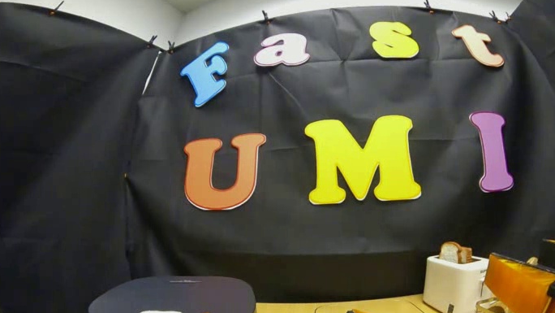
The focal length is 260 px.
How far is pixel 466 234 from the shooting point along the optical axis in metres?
0.579

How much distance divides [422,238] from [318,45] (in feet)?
2.821

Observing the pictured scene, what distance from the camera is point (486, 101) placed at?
0.644 meters

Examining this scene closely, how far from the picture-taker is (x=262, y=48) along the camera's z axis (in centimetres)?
100.3

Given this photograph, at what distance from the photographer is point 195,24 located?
1372 millimetres

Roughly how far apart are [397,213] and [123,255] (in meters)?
1.003

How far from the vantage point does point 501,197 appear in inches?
22.27

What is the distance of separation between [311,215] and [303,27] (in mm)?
879

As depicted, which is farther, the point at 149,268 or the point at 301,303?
the point at 149,268

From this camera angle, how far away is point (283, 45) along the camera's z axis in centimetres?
97.7

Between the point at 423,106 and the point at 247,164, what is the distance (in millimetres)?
614

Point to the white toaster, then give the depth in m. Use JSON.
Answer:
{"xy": [453, 285], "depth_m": 0.423}

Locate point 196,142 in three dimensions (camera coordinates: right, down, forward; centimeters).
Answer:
(-30.7, -6.9, 95.6)

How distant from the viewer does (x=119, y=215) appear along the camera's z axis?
866 mm

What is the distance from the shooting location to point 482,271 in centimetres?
37.7

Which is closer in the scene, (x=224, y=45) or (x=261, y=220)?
(x=261, y=220)

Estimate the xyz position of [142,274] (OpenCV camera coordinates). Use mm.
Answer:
(-550, 498, 819)

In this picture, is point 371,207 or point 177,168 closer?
point 371,207
